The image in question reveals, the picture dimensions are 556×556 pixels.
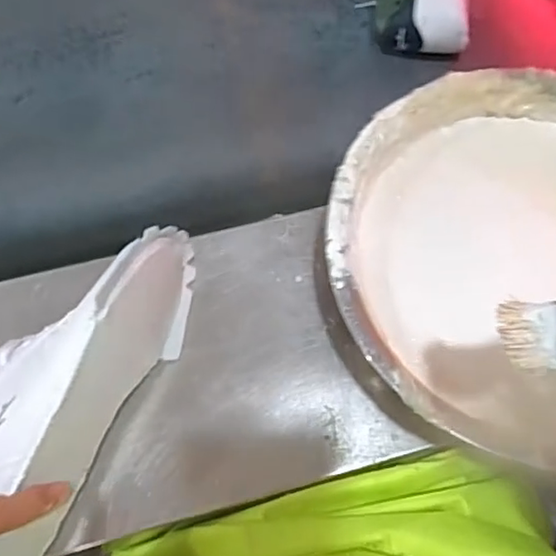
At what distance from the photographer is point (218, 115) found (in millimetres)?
661

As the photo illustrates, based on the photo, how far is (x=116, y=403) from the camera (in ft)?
1.591

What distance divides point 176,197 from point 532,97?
1.170 feet

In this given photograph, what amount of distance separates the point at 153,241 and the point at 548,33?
0.579 meters

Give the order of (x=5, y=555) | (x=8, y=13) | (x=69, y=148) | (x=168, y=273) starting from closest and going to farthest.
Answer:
(x=5, y=555) < (x=168, y=273) < (x=69, y=148) < (x=8, y=13)

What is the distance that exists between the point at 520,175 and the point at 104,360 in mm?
388

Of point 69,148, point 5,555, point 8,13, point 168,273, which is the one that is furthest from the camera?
point 8,13

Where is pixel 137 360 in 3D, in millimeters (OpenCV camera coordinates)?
(-112, 66, 491)

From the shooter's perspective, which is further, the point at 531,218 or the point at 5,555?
the point at 531,218

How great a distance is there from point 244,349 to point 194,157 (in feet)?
0.765

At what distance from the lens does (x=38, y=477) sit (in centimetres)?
42.3

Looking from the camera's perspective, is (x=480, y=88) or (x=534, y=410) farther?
(x=480, y=88)

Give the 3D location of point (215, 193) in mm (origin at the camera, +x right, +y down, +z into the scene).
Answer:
(-64, -88, 625)

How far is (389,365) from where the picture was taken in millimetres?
421

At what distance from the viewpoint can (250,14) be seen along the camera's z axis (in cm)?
71.0

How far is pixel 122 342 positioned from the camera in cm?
46.2

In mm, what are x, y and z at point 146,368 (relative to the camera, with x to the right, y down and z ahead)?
(-108, 74, 504)

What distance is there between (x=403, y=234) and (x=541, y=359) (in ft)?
0.722

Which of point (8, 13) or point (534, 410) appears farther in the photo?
point (8, 13)

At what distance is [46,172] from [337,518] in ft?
1.467

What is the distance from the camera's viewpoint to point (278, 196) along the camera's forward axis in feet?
1.992

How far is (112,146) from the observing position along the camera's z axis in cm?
65.1

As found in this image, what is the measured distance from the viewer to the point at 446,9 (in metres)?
0.629
